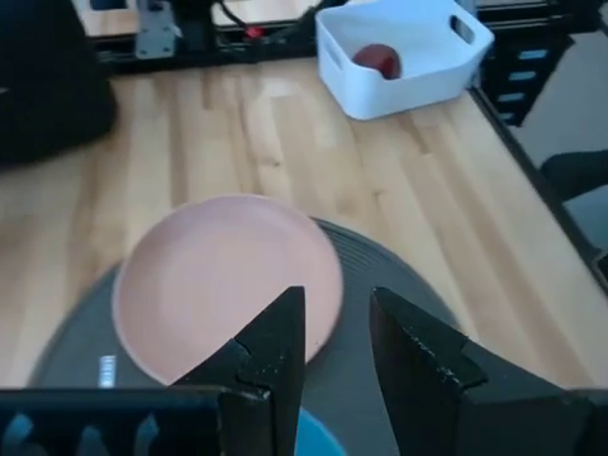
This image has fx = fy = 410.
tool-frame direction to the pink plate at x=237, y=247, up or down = down
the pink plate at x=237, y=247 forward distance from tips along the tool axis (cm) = 28.0
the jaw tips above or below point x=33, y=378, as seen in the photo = above
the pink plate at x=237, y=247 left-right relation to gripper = left
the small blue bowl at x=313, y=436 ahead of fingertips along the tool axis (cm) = 9.9
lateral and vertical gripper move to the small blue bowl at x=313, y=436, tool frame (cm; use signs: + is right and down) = [-0.3, 15.1]
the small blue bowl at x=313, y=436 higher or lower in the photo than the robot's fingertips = lower
